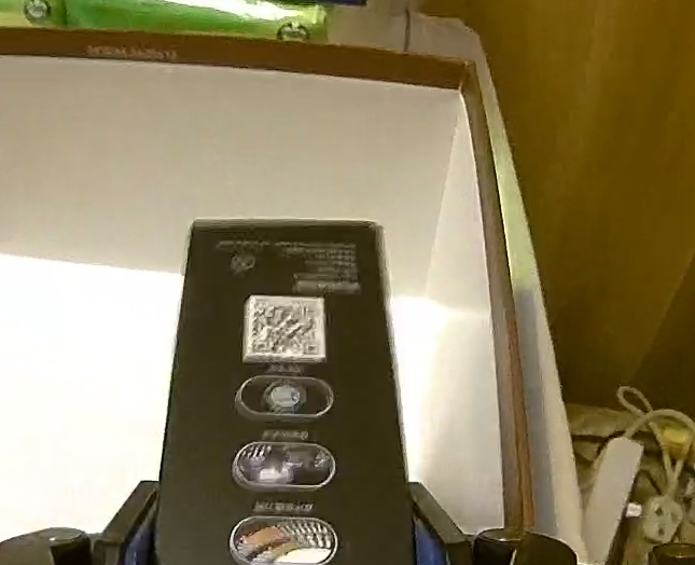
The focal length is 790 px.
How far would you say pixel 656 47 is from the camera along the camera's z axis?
0.59 m

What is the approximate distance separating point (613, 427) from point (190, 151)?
538 mm

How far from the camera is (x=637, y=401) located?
849 mm

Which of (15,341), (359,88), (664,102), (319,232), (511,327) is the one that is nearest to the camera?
(319,232)

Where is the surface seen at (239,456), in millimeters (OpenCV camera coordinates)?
(-17, 27, 123)

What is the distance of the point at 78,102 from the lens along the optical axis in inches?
11.48

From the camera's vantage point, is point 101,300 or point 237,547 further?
point 101,300

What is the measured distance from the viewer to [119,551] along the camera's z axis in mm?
100

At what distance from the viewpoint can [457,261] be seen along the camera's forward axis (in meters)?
0.27

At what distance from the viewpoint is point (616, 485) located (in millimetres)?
592

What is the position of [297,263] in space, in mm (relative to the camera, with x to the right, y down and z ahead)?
(-9, -4, 155)

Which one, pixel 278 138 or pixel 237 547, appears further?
pixel 278 138

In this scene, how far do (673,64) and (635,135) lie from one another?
0.241 ft

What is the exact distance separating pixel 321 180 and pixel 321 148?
0.01m

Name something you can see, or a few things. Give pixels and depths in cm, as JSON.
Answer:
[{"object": "black carton", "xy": [282, 424], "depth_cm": 12.8}]

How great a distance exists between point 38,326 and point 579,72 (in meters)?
0.47

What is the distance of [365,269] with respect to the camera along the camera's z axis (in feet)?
0.51

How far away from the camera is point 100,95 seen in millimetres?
289
